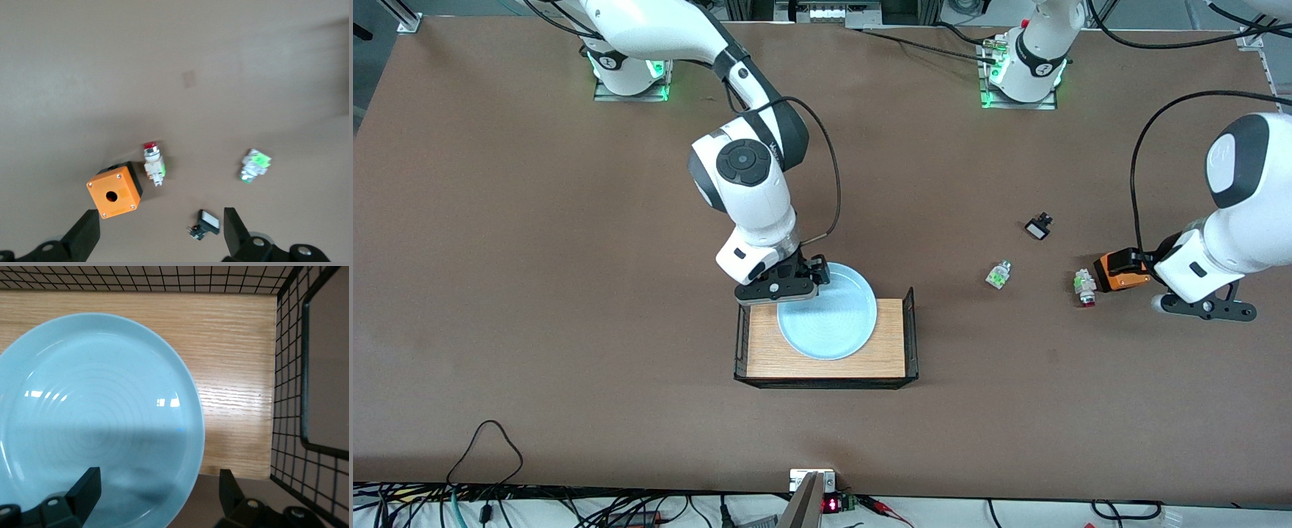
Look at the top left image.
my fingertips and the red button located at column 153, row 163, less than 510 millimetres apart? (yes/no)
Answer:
Yes
